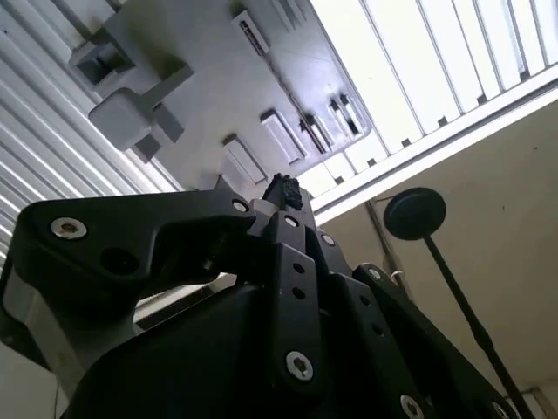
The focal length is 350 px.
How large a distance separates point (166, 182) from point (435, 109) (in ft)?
0.974

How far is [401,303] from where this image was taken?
102 millimetres

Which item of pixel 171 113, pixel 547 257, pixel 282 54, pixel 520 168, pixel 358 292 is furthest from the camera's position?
pixel 547 257

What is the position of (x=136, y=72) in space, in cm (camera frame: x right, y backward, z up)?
(-13.2, -32.0, 12.7)

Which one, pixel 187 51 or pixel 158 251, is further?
pixel 187 51

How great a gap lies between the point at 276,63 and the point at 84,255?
0.287m

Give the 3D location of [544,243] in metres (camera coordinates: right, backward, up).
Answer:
(1.095, -1.402, -0.144)

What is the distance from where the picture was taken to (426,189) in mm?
1255

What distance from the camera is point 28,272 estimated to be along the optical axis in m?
0.065

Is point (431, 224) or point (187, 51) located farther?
point (431, 224)

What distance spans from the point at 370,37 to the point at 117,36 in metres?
0.226

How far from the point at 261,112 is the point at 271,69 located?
0.134 ft

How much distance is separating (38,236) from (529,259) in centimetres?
178.7

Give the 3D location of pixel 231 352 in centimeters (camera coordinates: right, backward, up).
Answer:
(-0.9, -6.7, -2.8)

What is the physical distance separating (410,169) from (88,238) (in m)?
0.358

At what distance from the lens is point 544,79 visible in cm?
32.4

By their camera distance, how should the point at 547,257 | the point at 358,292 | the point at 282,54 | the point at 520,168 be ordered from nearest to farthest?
the point at 358,292 < the point at 282,54 < the point at 520,168 < the point at 547,257

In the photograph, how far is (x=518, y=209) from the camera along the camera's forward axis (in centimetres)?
131.5

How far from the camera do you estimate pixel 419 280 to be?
60.84 inches

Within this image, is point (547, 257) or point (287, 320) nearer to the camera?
point (287, 320)

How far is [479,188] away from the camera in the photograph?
4.157 feet

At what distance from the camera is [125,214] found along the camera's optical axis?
8.0 cm

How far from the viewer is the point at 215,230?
0.323 feet
